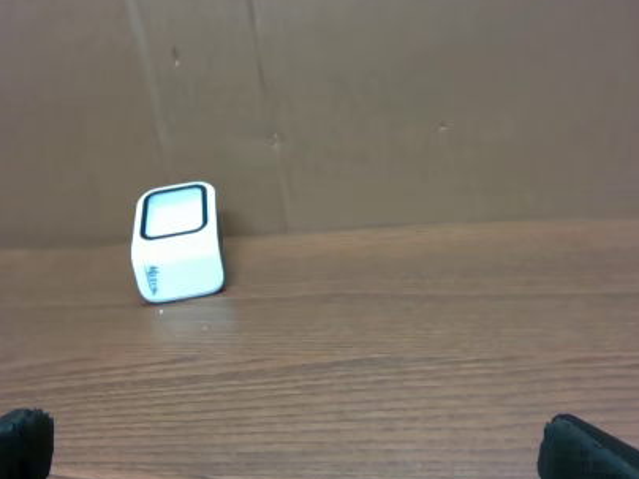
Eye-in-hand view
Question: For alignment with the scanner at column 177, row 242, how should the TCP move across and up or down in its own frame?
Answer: 12.3 cm left, 13.5 cm down.

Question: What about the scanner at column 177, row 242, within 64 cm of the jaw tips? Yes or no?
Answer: Yes.

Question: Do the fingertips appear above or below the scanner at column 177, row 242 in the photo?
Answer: Below.

